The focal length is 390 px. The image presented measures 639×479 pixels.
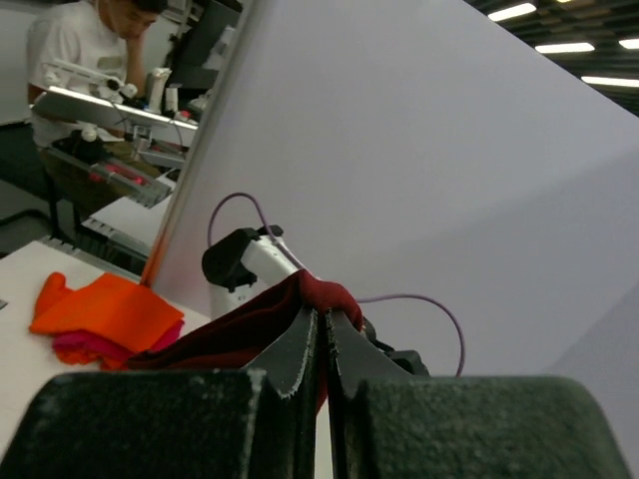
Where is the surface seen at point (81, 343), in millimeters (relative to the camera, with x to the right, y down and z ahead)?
(-471, 187, 743)

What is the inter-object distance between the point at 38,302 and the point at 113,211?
53.1 centimetres

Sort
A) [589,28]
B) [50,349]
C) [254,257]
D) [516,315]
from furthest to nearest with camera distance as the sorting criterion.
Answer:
1. [589,28]
2. [516,315]
3. [50,349]
4. [254,257]

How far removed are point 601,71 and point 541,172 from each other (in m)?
4.490

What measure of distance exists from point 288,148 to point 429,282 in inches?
17.75

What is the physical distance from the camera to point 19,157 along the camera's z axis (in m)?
1.618

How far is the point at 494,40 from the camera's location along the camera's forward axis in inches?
27.72

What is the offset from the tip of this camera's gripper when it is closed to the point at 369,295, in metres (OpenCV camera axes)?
(0.104, 0.103, 0.803)

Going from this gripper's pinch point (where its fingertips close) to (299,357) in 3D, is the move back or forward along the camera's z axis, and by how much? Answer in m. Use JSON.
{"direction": "back", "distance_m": 0.063}

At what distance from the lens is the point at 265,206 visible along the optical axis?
34.36 inches

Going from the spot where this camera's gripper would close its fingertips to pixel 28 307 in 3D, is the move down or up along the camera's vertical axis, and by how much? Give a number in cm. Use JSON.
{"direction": "down", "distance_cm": 10.9}

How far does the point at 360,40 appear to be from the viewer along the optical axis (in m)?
0.717

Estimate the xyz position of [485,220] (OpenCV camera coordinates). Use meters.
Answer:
(0.343, -0.056, 0.850)

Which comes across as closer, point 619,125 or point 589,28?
point 619,125

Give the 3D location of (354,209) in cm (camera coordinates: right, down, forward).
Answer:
(5.9, -8.0, 85.3)

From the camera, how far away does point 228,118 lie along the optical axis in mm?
796

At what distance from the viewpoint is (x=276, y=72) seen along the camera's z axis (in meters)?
0.753

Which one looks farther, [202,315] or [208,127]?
[202,315]

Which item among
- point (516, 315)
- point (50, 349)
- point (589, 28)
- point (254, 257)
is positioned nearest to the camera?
point (254, 257)

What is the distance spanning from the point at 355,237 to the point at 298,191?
0.537 feet

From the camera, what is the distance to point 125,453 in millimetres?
30

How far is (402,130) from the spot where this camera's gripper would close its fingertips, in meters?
0.695

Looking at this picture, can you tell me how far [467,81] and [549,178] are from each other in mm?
268

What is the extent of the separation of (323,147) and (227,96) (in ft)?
0.705

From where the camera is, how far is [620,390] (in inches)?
35.21

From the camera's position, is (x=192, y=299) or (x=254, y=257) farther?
(x=192, y=299)

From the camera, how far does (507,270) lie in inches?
35.63
